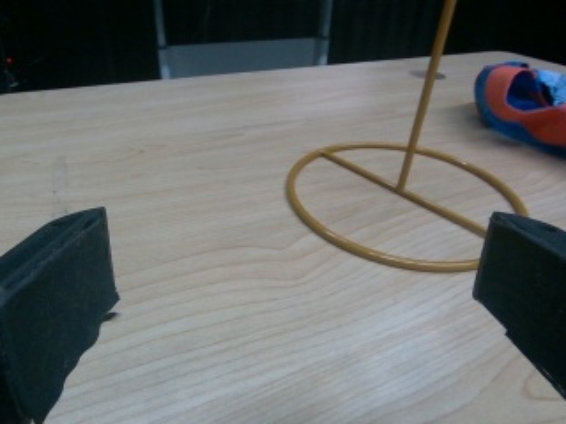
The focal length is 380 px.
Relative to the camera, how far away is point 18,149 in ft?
0.989

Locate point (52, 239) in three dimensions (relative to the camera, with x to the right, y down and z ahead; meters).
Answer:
(-0.044, 0.005, 0.071)

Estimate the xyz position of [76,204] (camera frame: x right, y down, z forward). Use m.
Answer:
(-0.135, -0.005, 0.241)

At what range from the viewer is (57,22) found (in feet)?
4.716

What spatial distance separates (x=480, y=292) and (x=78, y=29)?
1.710 metres

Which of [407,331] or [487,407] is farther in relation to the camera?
[407,331]

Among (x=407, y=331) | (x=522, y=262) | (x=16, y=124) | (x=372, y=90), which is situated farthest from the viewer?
(x=372, y=90)

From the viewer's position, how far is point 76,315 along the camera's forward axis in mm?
73

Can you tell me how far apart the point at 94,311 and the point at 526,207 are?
11.10 inches

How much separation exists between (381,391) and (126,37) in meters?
1.629

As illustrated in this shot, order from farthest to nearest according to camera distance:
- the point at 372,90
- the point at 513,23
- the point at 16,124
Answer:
the point at 513,23 → the point at 372,90 → the point at 16,124

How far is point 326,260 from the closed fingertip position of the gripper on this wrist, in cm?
10.2

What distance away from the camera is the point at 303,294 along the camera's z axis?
0.623 ft

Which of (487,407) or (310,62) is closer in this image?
(487,407)

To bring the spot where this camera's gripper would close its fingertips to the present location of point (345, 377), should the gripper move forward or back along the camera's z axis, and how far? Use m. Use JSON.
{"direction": "forward", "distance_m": 0.040}

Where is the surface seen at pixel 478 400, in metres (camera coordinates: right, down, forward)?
(0.074, 0.072, 0.150)

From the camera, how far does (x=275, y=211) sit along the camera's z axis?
0.815ft

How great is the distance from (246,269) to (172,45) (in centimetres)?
164.0

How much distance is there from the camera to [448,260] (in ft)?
0.712

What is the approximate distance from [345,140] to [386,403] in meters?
0.245

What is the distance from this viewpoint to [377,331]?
17.4 cm

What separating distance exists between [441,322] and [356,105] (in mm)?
303

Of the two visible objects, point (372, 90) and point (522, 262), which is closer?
point (522, 262)

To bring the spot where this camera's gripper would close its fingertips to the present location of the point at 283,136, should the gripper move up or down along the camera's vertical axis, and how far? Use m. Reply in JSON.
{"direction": "up", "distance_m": 0.075}

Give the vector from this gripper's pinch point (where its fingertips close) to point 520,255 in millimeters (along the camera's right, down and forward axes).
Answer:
(47, 3, -29)

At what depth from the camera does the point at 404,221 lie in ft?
0.808

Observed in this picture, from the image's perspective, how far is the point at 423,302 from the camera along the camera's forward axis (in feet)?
0.625
